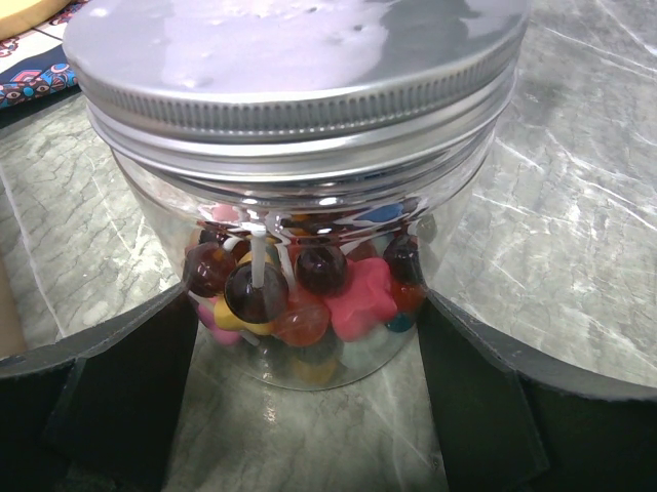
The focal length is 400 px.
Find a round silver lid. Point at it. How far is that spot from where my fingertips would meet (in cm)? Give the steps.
Where the fingertips would meet: at (311, 296), depth ≈ 14.9 cm
Round silver lid: at (199, 71), depth ≈ 5.4 cm
Ahead = object depth − fingertip depth = 5.4 − 14.9 = -9.5 cm
Right of the fingertips ≈ -1.1 cm
Down from the fingertips ≈ -4.2 cm
Straight-line distance = √(ahead² + right² + down²) = √((-9.5)² + (-1.1)² + (-4.2)²) = 10.4 cm
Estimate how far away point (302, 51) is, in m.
0.057
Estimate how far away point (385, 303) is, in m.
0.099
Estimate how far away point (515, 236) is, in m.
0.176
